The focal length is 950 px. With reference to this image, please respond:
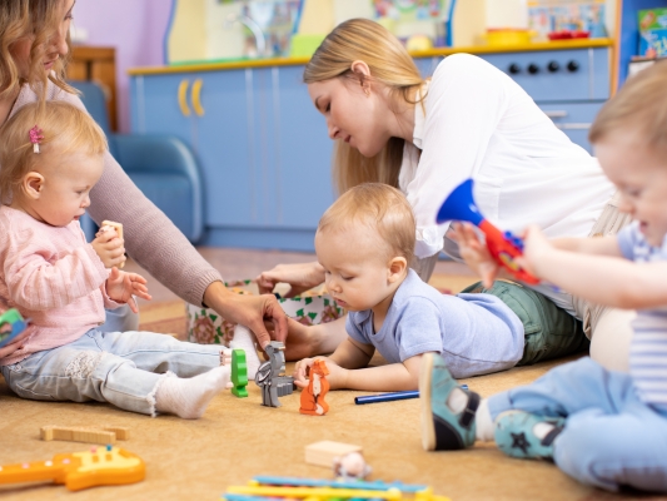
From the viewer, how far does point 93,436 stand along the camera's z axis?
1.24 meters

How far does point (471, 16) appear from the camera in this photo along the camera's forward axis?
3.45 meters

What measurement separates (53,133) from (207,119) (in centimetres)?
249

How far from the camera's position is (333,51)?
172 centimetres

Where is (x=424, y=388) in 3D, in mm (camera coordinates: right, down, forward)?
(108, 164, 1128)

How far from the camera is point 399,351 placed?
1473 mm

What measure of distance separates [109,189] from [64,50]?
0.32 m

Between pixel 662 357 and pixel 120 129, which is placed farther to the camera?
pixel 120 129

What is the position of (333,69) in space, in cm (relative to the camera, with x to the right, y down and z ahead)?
(0, -33, 171)

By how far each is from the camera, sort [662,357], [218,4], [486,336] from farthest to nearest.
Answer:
[218,4] → [486,336] → [662,357]

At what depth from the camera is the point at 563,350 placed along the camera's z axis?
1717 millimetres

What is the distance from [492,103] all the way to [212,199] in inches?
92.6

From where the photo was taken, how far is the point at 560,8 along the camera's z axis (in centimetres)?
333

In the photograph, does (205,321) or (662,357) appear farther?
(205,321)

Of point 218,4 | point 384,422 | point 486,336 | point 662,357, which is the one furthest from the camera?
point 218,4

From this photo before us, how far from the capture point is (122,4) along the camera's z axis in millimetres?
4331

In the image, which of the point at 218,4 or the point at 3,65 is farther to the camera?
the point at 218,4

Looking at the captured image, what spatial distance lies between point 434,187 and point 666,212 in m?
0.67

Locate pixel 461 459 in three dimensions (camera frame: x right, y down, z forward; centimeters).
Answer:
(15, 25, 113)

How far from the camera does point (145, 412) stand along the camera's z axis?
137 cm

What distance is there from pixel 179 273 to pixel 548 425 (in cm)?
82

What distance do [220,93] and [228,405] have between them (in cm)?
255

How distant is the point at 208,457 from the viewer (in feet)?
3.83
